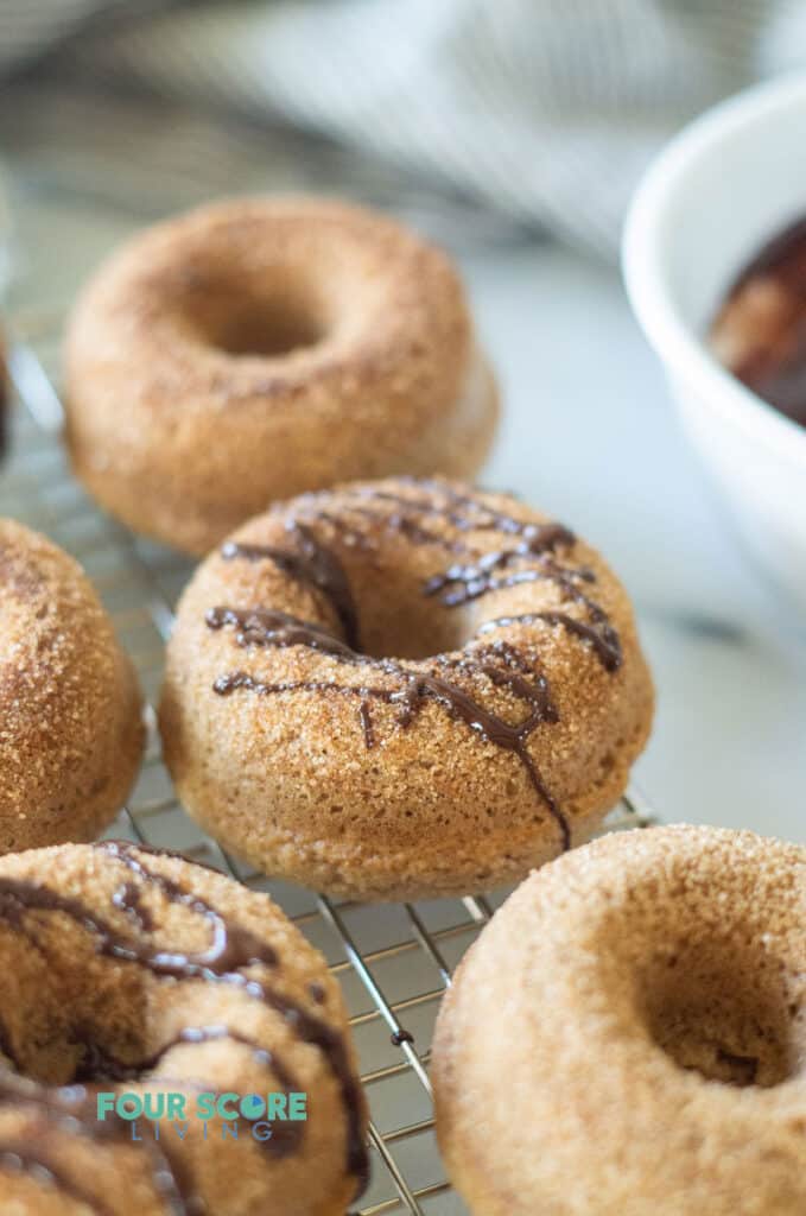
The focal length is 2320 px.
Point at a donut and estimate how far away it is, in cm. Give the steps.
Position in the image: (401, 690)
Edge pixels: (164, 701), (649, 678)
Apparent size = sqrt((649 - 164)^2 + (701 - 678)^2) = 486 px
True size: about 7.9 cm
Distance from the camera = focal length * true size / apparent size = 2320 * 7.9 / 486 = 37.7 cm
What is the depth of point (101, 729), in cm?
38.0
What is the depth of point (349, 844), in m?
0.37
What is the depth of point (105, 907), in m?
0.34
